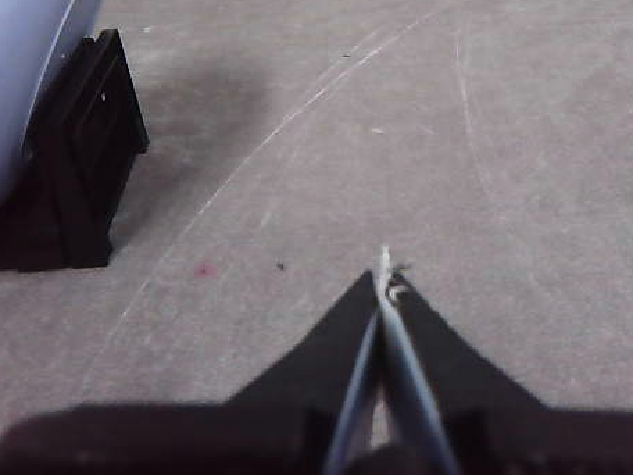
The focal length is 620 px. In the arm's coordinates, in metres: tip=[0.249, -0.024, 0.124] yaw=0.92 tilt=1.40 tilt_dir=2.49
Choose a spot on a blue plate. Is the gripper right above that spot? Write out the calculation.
Blue plate: at (4, 56)
Where the gripper would land: below the image
Offset right in the image ≈ -0.140 m
Offset up in the image ≈ 0.120 m
Image right, in the arm's axes = (cos(yaw), sin(yaw)) = (cos(0.92), sin(0.92)) = (0.606, 0.796)
Image up, in the arm's axes = (-sin(yaw), cos(yaw)) = (-0.796, 0.606)
Move = offset right · image right + offset up · image up = -0.140 · (0.606, 0.796) + 0.120 · (-0.796, 0.606) = (-0.180, -0.039) m
New position = tip + move = (0.249, -0.024) + (-0.180, -0.039) = (0.069, -0.063) m
Length of the move = √((-0.180)² + (-0.039)²) = 0.184 m
Lined up (within 0.02 m)? 0.184 ≥ 0.02, so no
